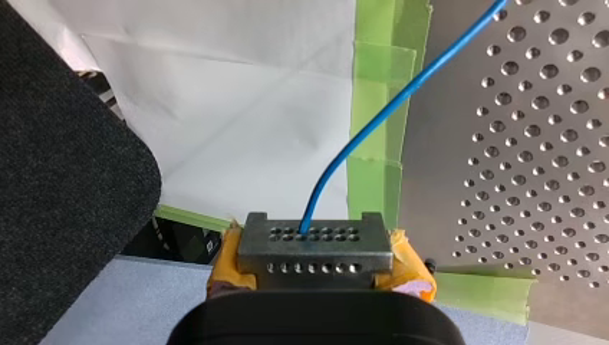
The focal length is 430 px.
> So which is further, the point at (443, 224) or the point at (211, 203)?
point at (211, 203)
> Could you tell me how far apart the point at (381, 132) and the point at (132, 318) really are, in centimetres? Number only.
37.8
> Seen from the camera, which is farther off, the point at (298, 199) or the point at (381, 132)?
point at (298, 199)
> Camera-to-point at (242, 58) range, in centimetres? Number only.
32.1
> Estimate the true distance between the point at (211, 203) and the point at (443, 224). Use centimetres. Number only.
23.4
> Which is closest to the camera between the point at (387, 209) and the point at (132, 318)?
point at (387, 209)
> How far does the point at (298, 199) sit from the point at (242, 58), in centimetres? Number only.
13.6
